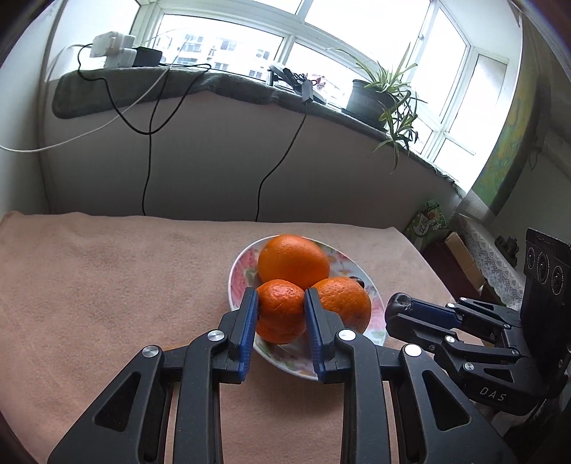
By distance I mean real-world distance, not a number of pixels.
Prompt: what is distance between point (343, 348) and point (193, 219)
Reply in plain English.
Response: The estimated distance from point (193, 219) to point (343, 348) is 42.4 cm.

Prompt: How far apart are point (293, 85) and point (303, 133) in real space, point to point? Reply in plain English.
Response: In the real scene, point (293, 85) and point (303, 133) are separated by 16.6 cm, point to point.

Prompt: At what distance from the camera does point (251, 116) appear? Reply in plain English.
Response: The distance from the camera to point (251, 116) is 34.6 cm.

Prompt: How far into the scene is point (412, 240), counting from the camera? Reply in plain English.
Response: The distance between the lens and point (412, 240) is 80.8 cm.

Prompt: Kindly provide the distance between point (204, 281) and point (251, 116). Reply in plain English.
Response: A string stretched from point (204, 281) to point (251, 116) would measure 29.1 cm.

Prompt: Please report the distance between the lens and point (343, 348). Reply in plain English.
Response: The camera is separated from point (343, 348) by 7.4 cm.

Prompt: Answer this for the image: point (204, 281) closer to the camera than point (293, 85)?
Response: Yes.

